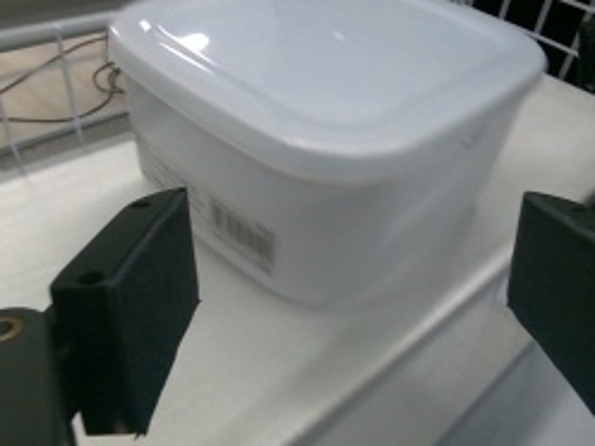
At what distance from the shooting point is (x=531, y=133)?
0.260 metres

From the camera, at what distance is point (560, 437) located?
1.164 feet

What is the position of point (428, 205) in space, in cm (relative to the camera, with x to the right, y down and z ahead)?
(4.1, -0.6, 16.3)

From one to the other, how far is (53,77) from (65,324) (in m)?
2.084

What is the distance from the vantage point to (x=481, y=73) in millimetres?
160

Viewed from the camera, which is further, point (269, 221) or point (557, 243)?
point (269, 221)

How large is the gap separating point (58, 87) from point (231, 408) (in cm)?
198.4

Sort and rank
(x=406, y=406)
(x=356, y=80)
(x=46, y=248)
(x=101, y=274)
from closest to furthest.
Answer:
(x=101, y=274) < (x=356, y=80) < (x=46, y=248) < (x=406, y=406)

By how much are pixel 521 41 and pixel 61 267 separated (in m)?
0.177

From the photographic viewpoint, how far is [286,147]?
0.124 meters

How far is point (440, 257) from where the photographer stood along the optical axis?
186 millimetres

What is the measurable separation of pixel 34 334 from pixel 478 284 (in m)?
0.146

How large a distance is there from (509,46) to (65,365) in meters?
0.168

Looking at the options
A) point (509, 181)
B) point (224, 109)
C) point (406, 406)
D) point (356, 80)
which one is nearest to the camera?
point (224, 109)

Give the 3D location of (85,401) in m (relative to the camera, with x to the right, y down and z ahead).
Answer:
(-0.032, 0.027, 0.078)

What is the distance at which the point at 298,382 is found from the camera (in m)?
0.144

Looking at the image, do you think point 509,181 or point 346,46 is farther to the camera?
point 509,181

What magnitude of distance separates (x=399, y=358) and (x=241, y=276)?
2.25 inches

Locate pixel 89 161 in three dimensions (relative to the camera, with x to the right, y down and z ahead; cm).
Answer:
(-8.5, -2.5, 21.9)

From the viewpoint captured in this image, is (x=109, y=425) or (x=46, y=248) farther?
(x=46, y=248)

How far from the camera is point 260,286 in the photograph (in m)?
0.170

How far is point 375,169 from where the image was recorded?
0.407 ft

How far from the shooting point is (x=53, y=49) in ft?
6.511
